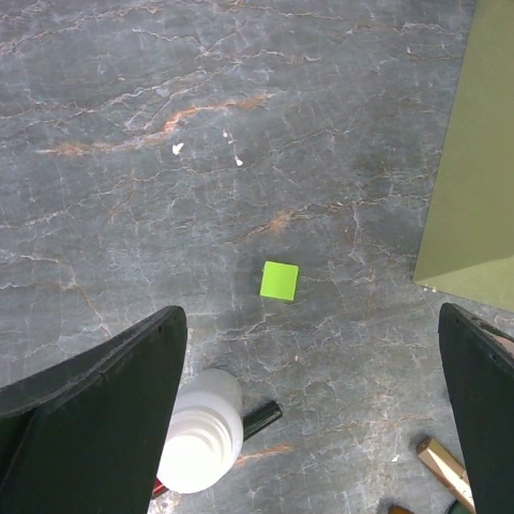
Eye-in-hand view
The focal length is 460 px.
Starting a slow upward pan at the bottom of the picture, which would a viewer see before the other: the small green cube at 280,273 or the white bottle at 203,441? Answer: the white bottle
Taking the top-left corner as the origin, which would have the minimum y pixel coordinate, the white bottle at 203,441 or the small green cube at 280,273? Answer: the small green cube
